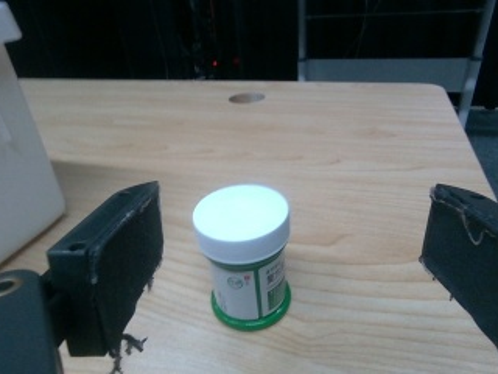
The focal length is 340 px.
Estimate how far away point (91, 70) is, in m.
1.776
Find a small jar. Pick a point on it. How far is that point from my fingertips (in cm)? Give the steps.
Where the fingertips would meet: pixel (286, 206), depth ≈ 11.2 cm
Small jar: pixel (241, 212), depth ≈ 14.4 cm
Forward = object depth - fingertip depth = 14.4 - 11.2 = 3.2 cm
Right of the fingertips ≈ -1.6 cm
Down from the fingertips ≈ 0.4 cm
Straight-line distance = sqrt(forward^2 + right^2 + down^2) = sqrt(3.2^2 + (-1.6)^2 + 0.4^2) = 3.6 cm
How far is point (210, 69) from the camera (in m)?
1.754
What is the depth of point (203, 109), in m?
0.427
